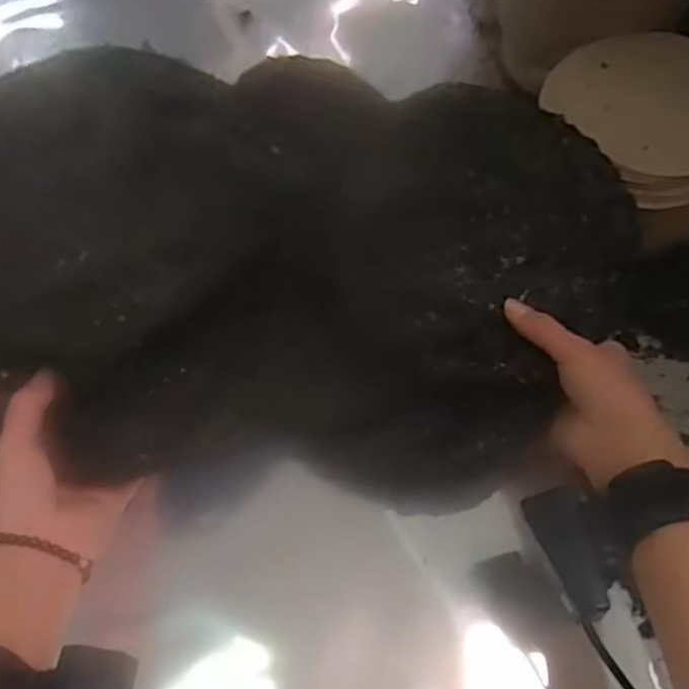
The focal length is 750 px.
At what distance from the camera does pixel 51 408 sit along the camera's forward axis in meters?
0.42

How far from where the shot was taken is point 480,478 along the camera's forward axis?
0.48 meters

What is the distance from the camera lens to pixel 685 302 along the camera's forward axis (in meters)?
0.57

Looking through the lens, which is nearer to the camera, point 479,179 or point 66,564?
point 66,564

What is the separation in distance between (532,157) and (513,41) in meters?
0.20

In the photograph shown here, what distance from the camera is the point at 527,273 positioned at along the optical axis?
19.69 inches

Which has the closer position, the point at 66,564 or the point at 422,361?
the point at 66,564

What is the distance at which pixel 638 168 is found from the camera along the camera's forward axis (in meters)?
0.52

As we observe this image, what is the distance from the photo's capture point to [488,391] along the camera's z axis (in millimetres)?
462

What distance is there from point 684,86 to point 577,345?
0.25 metres

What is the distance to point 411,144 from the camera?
1.631 ft

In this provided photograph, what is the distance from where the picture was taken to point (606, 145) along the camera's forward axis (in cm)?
53.1

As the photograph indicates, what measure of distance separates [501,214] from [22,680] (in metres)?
0.39

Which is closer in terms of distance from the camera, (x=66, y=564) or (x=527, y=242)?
(x=66, y=564)

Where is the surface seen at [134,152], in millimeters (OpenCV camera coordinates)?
(-124, -113, 454)

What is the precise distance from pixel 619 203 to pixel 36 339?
37.5 centimetres

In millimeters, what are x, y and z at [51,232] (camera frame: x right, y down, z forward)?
(-164, -62, 425)

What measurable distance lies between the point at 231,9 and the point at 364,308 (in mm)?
397

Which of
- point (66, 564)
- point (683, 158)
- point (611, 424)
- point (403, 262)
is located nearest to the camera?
point (66, 564)

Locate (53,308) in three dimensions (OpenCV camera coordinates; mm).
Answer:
(-157, -19, 406)

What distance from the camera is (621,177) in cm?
51.4

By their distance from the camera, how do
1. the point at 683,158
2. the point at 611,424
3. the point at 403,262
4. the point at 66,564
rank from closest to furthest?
the point at 66,564 < the point at 611,424 < the point at 403,262 < the point at 683,158

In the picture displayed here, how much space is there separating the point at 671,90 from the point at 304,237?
0.30 metres
